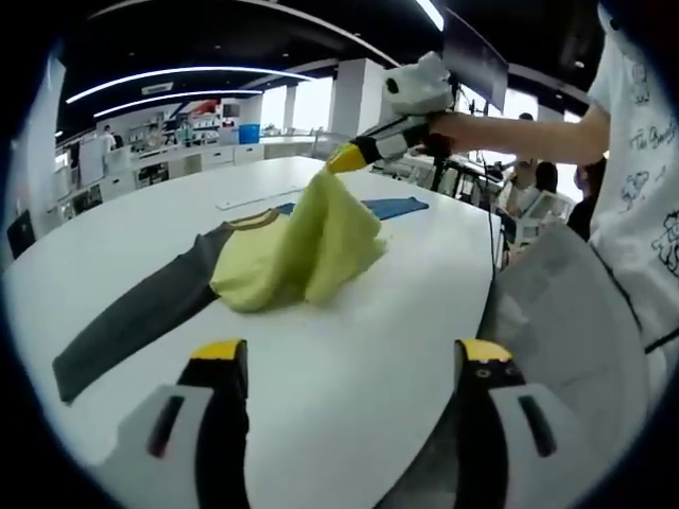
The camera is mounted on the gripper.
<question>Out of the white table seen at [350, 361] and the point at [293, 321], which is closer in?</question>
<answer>the white table seen at [350, 361]</answer>
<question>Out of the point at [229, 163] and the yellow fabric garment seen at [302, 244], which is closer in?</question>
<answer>the yellow fabric garment seen at [302, 244]</answer>
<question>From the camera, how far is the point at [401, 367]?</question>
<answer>around 20.0 cm</answer>
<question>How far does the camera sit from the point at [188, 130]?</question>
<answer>around 414.2 cm</answer>
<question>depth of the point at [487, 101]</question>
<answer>around 77.7 cm</answer>
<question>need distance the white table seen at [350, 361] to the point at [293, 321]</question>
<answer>around 8.0 cm</answer>
